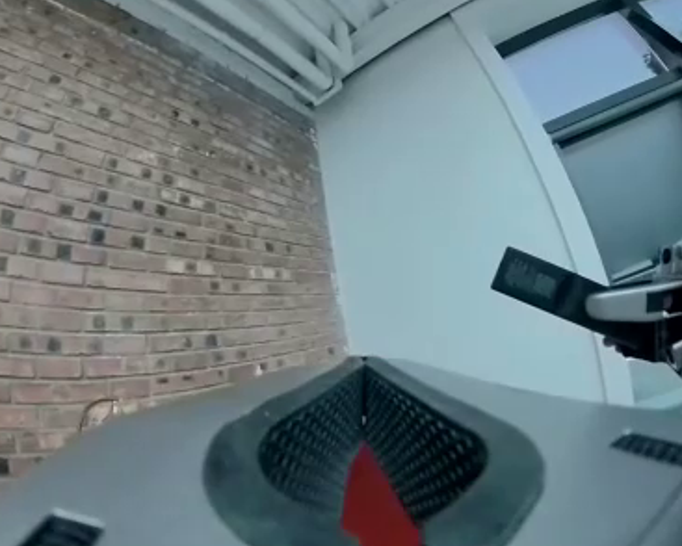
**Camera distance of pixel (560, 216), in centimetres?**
About 85.8 centimetres

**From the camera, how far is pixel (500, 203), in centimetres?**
About 100.4 centimetres

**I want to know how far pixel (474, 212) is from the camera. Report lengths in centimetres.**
About 107.0 centimetres

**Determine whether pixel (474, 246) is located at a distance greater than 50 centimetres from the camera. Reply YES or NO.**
YES

